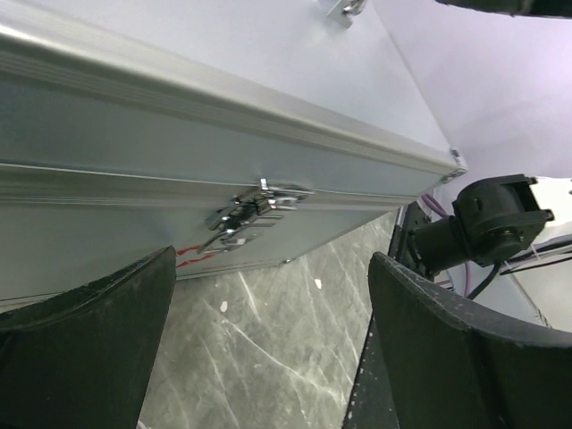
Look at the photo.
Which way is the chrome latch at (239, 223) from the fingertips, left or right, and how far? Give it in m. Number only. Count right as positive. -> -0.012
